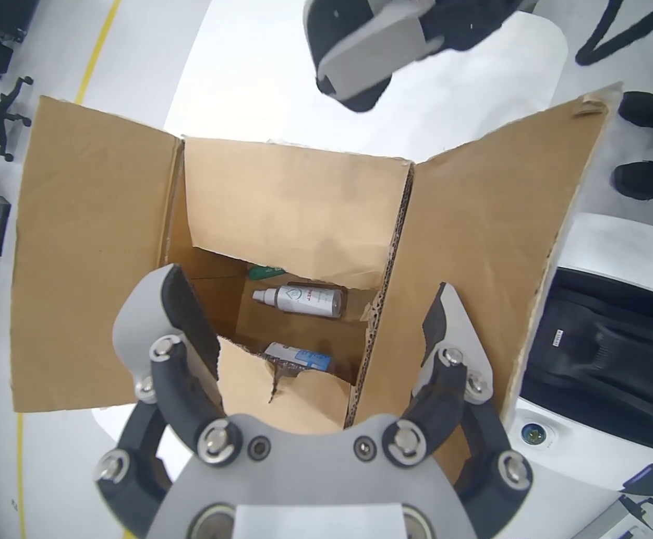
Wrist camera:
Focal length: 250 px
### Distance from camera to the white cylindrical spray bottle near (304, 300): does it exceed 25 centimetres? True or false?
True.

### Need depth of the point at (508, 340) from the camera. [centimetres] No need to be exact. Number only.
9

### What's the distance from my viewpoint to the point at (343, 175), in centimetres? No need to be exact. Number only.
21

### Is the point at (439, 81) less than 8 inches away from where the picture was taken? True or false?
False.

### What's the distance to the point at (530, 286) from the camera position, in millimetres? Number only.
85

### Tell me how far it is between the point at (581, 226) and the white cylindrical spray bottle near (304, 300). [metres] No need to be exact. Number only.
0.63

